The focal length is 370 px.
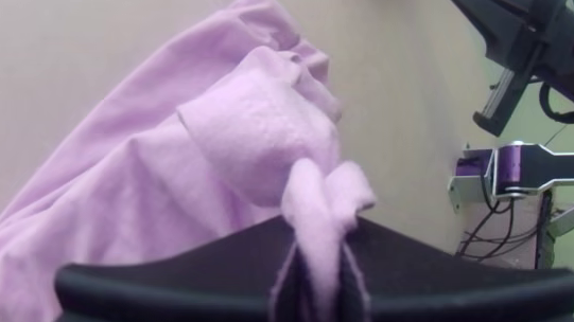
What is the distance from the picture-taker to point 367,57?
14.72 inches

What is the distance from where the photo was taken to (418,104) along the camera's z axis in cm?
44.8

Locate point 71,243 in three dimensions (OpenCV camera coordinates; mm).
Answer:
(-115, 47, 169)

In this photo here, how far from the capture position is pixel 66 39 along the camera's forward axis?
180 mm

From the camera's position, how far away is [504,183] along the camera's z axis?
463mm

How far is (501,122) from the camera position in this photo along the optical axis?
0.758ft

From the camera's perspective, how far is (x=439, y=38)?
50.9 cm

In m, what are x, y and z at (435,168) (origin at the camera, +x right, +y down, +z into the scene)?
(0.203, 0.014, 0.475)

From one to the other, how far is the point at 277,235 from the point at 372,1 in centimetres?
37.9

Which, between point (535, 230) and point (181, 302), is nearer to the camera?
point (181, 302)

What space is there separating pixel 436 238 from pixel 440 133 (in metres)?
0.151

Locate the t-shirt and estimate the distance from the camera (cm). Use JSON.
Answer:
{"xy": [140, 177], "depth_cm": 19.2}

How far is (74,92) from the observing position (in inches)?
7.33

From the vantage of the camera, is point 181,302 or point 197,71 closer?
point 181,302

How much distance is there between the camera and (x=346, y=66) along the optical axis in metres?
0.349

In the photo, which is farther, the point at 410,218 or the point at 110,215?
the point at 410,218

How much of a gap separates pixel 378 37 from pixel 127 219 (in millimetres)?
327

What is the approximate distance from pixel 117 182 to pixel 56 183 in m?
0.037
